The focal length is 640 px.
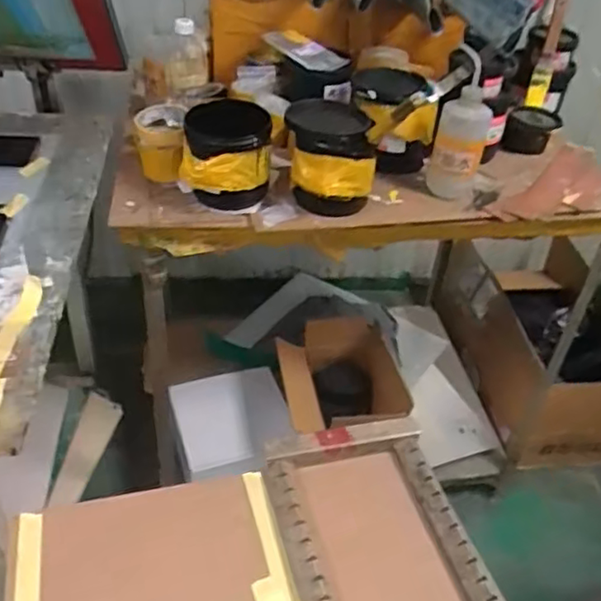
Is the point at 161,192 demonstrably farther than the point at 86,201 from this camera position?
Yes

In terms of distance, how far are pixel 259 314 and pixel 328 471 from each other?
1201mm

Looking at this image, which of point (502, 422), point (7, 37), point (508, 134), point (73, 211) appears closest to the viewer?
point (73, 211)

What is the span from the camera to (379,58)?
1260mm

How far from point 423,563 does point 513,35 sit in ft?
2.899

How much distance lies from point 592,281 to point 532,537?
2.116 feet

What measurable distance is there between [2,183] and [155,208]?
21.4 centimetres

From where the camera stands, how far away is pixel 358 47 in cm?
129.4

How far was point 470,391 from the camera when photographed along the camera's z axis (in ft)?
5.860

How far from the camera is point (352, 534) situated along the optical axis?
64.8 cm

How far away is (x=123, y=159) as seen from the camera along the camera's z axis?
1049 mm

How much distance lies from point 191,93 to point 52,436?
89.2cm

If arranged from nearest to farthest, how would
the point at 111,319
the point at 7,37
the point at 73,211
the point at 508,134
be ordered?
the point at 73,211 → the point at 7,37 → the point at 508,134 → the point at 111,319

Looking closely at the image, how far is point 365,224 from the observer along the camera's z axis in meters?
0.971

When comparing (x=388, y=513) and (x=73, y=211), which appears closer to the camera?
(x=388, y=513)

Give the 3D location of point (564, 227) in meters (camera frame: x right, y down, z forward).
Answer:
(0.429, -0.119, 1.047)

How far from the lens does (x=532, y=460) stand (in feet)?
5.300

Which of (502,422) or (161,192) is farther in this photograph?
(502,422)

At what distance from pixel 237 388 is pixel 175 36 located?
32.25 inches

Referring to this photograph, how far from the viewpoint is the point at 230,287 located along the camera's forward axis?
2.106 meters

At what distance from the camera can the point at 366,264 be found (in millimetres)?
2169

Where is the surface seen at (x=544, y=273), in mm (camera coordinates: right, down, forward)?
(830, -91, 2188)

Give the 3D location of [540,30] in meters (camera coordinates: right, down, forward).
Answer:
(0.453, -0.509, 1.214)
